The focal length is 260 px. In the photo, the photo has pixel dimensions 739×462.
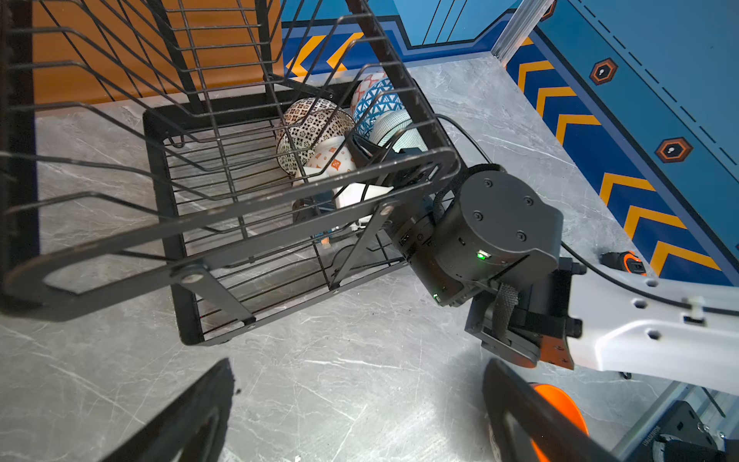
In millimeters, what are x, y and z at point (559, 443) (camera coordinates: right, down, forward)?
(49, 50, 63)

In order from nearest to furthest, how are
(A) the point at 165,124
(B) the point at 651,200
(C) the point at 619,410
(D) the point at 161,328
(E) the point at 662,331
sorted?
(E) the point at 662,331 < (D) the point at 161,328 < (A) the point at 165,124 < (C) the point at 619,410 < (B) the point at 651,200

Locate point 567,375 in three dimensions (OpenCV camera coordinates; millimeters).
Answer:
(314, 211, 390)

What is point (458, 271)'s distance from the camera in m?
0.196

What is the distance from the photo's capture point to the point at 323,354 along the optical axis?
1.077ft

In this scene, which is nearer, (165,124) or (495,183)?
(495,183)

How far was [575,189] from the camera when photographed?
1.798 feet

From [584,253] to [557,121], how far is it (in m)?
0.340

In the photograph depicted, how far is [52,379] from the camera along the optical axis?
0.264m

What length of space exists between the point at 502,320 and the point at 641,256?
0.564 meters

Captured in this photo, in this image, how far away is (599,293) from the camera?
0.613 feet

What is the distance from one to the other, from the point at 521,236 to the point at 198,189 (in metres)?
0.391

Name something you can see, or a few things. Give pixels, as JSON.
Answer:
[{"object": "dish rack", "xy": [164, 200]}]

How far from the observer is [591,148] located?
60.1 cm

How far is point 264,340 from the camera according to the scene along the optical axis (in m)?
0.319

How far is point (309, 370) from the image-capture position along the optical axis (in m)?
0.318

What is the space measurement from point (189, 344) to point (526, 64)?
881 millimetres

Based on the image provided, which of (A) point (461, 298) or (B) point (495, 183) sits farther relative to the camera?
(A) point (461, 298)
